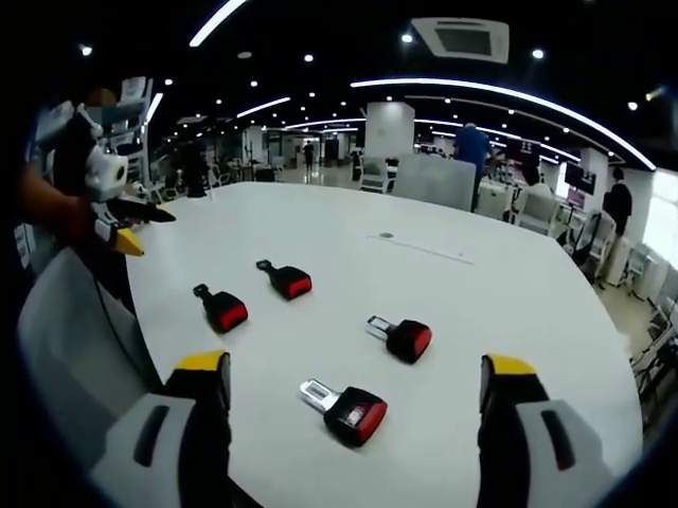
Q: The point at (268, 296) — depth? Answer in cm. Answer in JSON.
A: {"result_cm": 36}
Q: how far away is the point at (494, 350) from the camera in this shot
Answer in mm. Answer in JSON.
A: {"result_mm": 252}
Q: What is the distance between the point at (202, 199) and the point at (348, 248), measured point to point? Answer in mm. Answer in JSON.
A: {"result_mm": 1139}
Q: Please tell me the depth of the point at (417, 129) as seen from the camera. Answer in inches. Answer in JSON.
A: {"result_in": 212}
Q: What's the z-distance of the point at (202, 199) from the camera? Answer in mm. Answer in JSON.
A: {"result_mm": 1148}
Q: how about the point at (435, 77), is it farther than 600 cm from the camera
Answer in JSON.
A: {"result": false}
